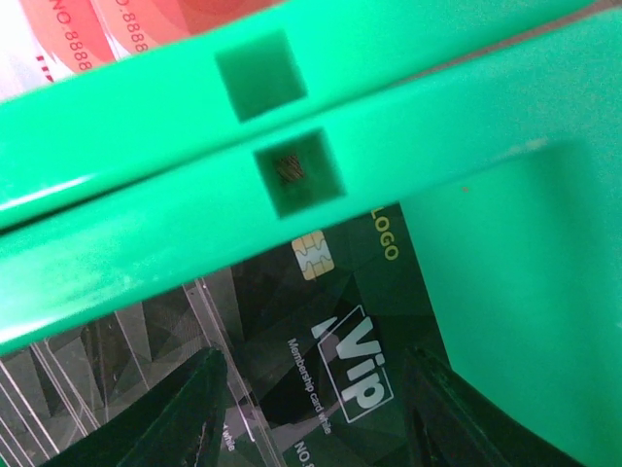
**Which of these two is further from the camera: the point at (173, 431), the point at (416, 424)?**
the point at (416, 424)

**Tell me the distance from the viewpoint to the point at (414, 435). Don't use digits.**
nine centimetres

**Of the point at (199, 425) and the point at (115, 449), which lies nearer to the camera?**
the point at (115, 449)

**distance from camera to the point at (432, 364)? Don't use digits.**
eight centimetres

